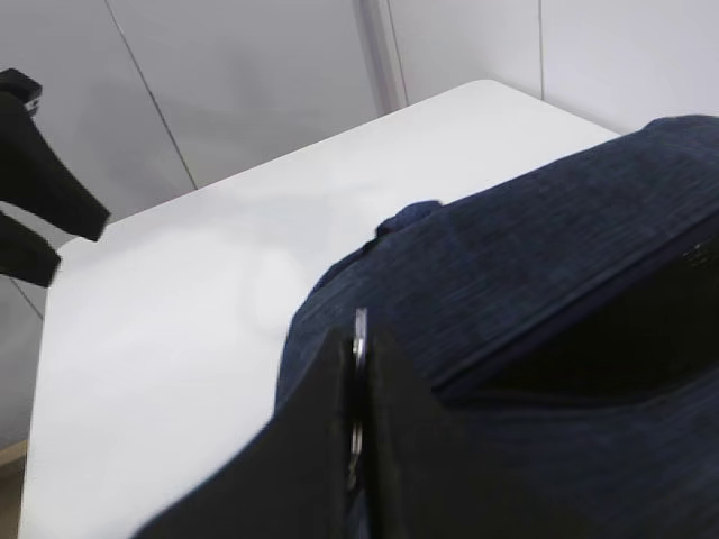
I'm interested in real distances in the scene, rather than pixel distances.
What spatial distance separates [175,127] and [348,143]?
22.08 inches

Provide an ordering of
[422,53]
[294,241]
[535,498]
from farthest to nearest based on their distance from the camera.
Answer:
[422,53] → [294,241] → [535,498]

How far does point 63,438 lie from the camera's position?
1.426 ft

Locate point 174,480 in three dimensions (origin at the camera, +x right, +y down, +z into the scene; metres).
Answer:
(-0.127, 0.157, 0.377)

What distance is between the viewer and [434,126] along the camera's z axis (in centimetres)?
70.3

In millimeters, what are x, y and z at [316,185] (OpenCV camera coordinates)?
(-55, -75, 656)

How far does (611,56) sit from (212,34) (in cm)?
76.3

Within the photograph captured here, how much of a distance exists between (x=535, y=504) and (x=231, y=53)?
1.136 metres

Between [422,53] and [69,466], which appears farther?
[422,53]

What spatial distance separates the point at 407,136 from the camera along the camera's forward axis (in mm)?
702

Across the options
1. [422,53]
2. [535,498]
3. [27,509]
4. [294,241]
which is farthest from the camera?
[422,53]

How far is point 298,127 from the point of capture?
119.9 cm

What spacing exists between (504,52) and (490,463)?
0.747 m

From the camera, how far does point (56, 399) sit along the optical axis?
18.59 inches

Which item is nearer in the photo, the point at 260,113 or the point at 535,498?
the point at 535,498

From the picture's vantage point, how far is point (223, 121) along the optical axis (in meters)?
1.156

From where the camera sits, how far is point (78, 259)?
65.8cm

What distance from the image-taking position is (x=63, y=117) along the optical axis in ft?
3.486

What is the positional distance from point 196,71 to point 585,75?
0.762 meters

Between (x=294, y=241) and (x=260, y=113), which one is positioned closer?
(x=294, y=241)

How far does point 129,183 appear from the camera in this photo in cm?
116.8

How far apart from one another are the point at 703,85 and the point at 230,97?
88.0cm

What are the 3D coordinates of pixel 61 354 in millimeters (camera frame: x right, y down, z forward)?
(-282, 99, 521)
